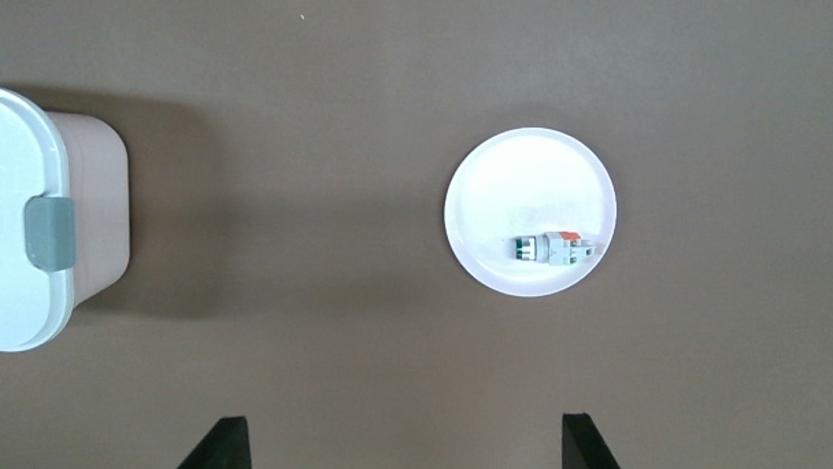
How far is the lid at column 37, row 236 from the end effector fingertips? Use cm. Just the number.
44.6
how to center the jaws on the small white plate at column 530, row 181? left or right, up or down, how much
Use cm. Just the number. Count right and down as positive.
(11.2, -6.5)
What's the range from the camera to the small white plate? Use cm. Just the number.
58.1
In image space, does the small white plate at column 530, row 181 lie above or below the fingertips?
above
